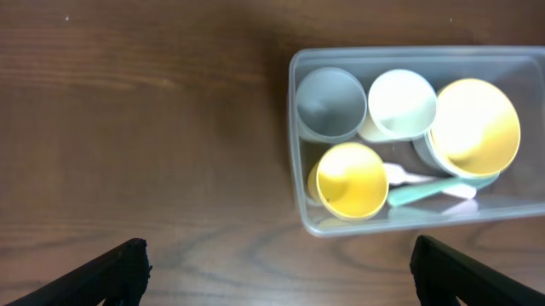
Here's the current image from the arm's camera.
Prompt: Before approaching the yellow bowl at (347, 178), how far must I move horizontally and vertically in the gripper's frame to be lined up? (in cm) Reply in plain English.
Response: To line the gripper up with the yellow bowl at (347, 178) in its own frame, it should move 8.1 centimeters right and 8.8 centimeters down.

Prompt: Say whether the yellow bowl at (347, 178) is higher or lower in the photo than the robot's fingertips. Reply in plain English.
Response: The yellow bowl at (347, 178) is higher in the photo.

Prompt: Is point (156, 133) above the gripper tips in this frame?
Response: Yes.

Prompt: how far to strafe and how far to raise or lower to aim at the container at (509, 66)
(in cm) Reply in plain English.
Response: The offset is 29.0 centimeters right and 2.0 centimeters up.

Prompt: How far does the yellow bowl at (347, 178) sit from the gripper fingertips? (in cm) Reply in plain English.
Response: Estimated at 22.8 centimeters.

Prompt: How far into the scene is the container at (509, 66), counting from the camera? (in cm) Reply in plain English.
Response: Maybe 33.8 centimeters.

